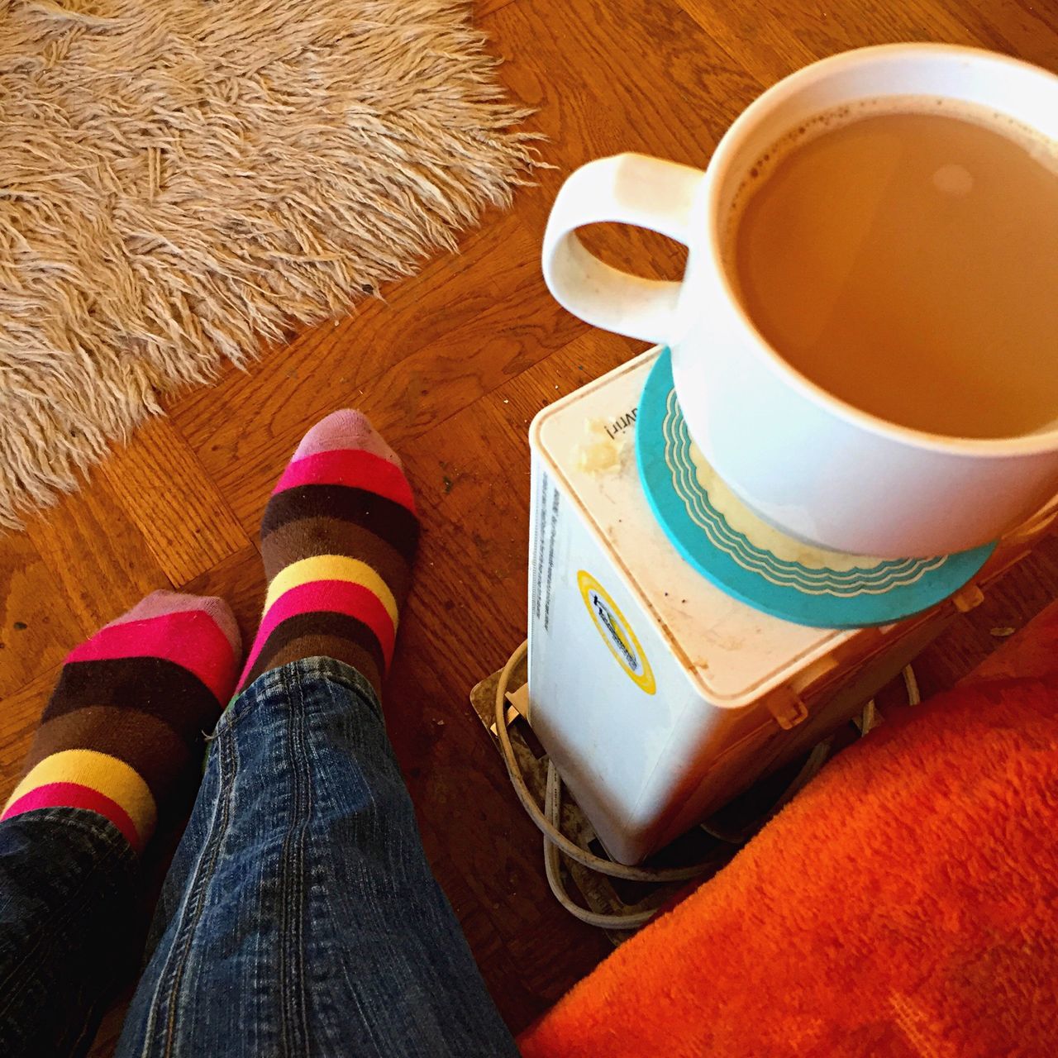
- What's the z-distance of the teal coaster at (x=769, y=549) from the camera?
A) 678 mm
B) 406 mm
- B)
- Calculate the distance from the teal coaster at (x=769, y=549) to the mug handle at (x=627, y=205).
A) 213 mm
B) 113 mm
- B)
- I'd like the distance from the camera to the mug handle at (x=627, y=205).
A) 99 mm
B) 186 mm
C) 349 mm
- C)
